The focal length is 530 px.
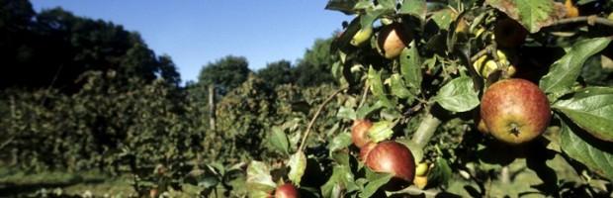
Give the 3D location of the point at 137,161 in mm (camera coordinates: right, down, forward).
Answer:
(-3177, 1183, 9953)

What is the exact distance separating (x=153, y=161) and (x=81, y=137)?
405 centimetres

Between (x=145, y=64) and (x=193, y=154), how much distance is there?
107 ft

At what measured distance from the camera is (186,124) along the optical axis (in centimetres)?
1056

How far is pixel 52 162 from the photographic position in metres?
13.4

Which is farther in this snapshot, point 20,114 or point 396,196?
point 20,114

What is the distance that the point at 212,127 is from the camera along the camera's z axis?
31.2ft

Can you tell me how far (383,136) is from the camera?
109 cm

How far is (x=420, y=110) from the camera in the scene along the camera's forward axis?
115 cm

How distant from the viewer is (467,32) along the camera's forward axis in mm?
1105

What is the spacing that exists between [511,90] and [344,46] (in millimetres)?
511

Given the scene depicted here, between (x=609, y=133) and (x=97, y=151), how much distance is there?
13.4 metres

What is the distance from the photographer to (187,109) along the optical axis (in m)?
11.0

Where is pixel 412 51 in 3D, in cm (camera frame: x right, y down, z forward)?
(20, -9, 100)

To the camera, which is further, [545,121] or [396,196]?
[396,196]

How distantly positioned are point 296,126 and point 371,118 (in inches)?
14.8

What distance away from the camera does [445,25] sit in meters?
1.07

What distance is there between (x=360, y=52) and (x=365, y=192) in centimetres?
69

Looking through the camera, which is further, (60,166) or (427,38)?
(60,166)

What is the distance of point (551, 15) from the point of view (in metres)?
0.84

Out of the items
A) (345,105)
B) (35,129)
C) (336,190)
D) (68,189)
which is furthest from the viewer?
(35,129)

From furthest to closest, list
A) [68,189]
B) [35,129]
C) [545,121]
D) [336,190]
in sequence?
[35,129] → [68,189] → [336,190] → [545,121]

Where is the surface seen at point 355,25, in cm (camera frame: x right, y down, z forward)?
(11, -16, 116)
